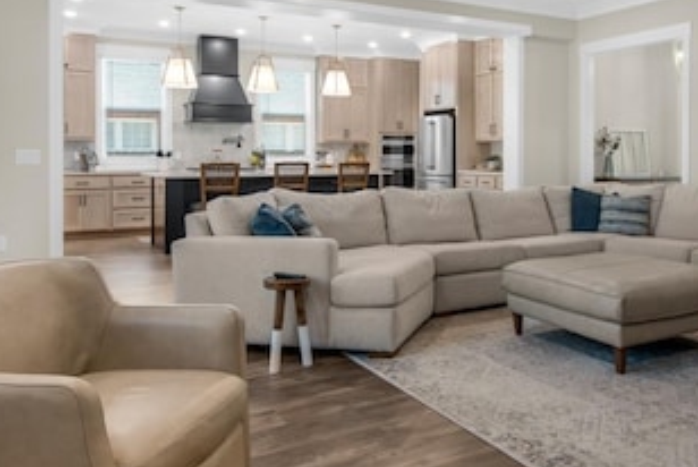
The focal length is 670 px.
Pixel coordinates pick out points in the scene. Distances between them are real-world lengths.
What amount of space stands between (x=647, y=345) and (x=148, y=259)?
5351 mm

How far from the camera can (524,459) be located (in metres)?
2.54

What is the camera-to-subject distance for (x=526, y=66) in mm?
7215

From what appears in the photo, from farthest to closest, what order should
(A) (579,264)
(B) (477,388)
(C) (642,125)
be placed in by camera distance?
(C) (642,125)
(A) (579,264)
(B) (477,388)

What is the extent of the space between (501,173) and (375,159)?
124 inches

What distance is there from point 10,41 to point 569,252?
14.5 feet

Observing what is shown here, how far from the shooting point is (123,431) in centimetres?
191

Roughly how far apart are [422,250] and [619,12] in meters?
3.93

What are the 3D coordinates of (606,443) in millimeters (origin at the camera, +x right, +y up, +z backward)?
(1025, -824, -2617)

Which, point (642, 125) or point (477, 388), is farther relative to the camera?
point (642, 125)

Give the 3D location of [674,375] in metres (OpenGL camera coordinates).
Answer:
(1.67, -0.73, -3.32)

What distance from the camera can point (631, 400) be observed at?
303 centimetres

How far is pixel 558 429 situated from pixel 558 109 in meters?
5.37

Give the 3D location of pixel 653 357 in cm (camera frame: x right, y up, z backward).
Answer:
(171, -69, -363)

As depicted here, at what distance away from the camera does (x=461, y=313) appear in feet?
15.8

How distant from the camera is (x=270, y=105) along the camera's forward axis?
10.6 m

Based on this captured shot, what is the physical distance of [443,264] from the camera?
15.4 ft

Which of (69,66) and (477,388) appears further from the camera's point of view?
(69,66)

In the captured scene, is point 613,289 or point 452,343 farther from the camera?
point 452,343

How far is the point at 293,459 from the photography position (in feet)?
8.74

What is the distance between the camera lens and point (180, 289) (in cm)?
422

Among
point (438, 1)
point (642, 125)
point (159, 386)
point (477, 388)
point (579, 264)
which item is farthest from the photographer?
point (642, 125)

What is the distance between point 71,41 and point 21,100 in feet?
14.9
